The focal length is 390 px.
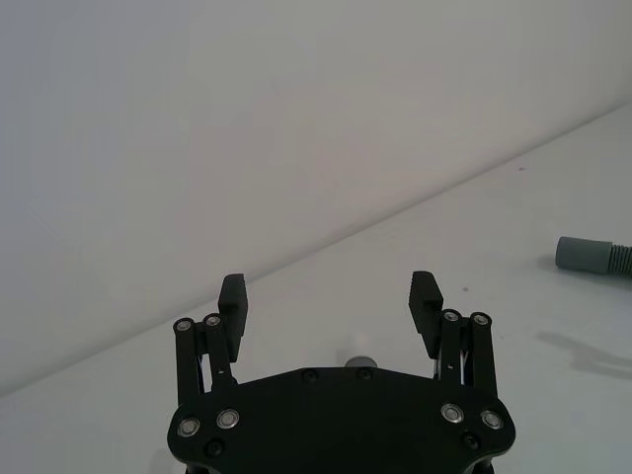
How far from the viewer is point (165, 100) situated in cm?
31.6

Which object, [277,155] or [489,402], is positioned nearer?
[489,402]

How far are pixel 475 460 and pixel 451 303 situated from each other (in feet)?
0.880

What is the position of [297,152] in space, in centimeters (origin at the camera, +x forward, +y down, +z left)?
(40.2, -8.1, 2.1)

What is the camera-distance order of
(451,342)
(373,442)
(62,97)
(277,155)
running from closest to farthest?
(373,442) < (451,342) < (62,97) < (277,155)

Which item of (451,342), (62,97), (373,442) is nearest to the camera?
(373,442)

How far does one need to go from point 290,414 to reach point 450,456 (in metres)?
0.039

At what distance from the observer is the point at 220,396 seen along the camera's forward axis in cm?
10.5

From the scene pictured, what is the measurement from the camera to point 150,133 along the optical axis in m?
0.316

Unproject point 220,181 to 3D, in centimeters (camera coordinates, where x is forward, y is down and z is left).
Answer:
(36.3, -4.7, 9.0)

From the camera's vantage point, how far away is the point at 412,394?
4.02 inches

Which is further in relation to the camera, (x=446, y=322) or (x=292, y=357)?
(x=292, y=357)

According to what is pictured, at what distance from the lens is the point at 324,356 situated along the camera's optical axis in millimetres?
312

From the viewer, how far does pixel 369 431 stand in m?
0.092

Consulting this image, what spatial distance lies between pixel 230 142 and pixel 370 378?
29.3 cm

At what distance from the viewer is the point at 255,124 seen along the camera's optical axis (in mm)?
367

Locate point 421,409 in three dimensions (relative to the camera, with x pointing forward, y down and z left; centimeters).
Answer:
(9.7, 4.5, -2.6)

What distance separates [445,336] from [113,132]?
0.286 metres

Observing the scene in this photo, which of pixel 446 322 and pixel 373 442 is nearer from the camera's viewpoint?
pixel 373 442

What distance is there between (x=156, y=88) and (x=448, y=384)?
0.306 meters

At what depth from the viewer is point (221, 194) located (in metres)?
0.368

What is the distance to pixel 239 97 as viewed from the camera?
0.351 meters

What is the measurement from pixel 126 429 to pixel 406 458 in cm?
27.0
